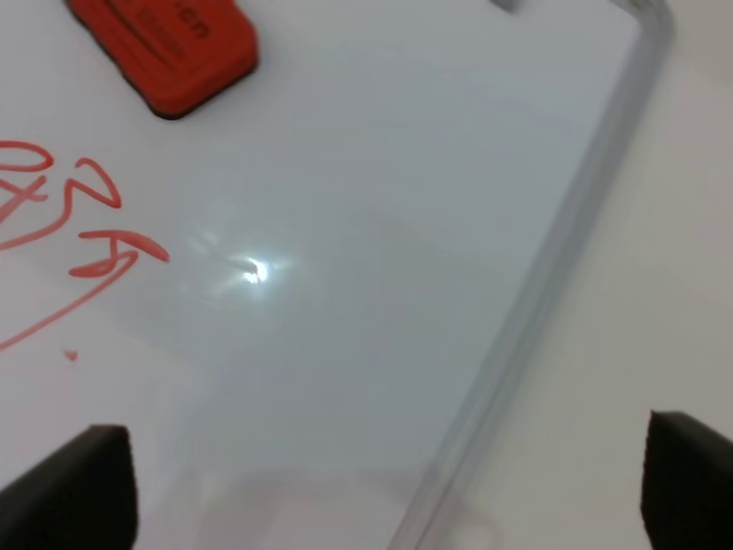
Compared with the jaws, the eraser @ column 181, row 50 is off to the left.
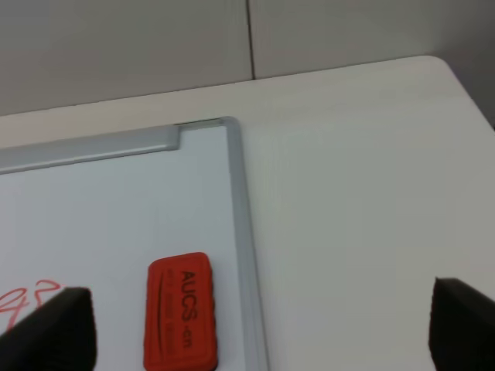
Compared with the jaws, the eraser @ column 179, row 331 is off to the left.
